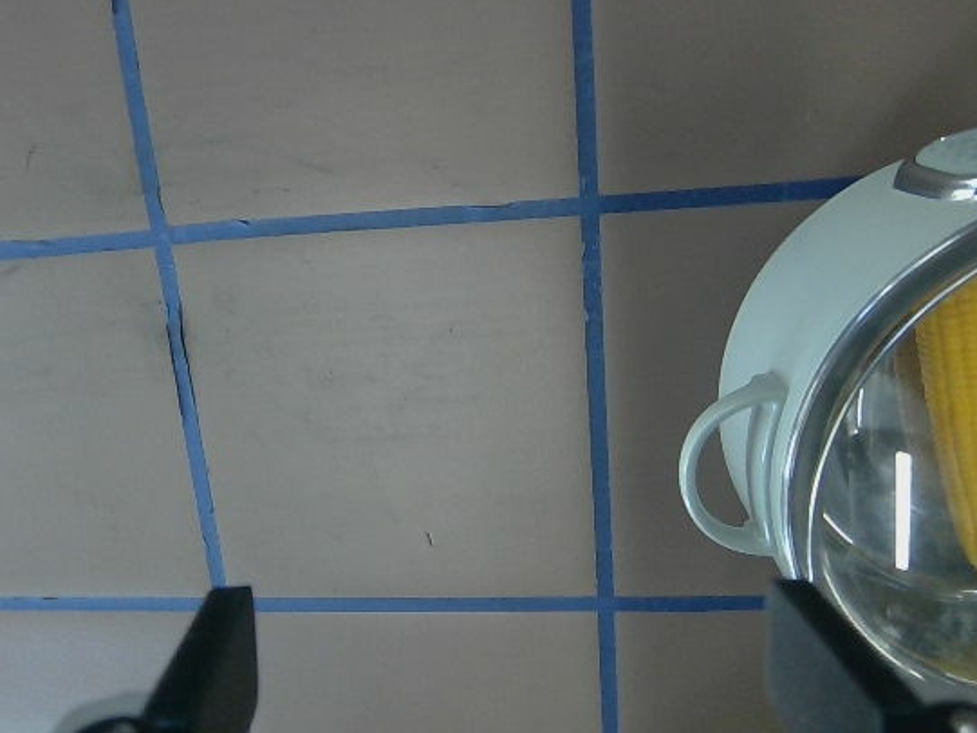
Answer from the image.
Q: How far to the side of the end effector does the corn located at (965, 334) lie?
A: Right by 20.4cm
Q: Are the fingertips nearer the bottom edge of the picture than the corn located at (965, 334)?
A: Yes
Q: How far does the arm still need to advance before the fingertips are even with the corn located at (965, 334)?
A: 18.5cm
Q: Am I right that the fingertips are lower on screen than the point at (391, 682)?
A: No
